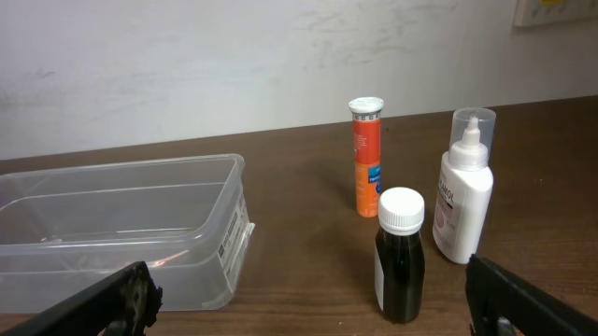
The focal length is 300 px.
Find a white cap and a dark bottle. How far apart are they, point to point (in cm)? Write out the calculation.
White cap: at (402, 208), depth: about 20.0 cm
Dark bottle: at (399, 261), depth: about 21.4 cm
Gap in the image plane: about 4.0 cm
Depth gap = 21.4 - 20.0 = 1.4 cm
Straight-line distance = sqrt(gap in the image plane^2 + depth gap^2) = sqrt(4.0^2 + 1.4^2) = 4.2 cm
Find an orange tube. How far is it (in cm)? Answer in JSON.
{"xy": [364, 106], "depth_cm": 29.4}
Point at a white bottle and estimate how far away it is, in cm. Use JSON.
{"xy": [465, 182], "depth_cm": 24.0}
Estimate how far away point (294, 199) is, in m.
0.412
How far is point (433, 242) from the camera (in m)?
0.314
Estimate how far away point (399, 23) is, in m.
0.530
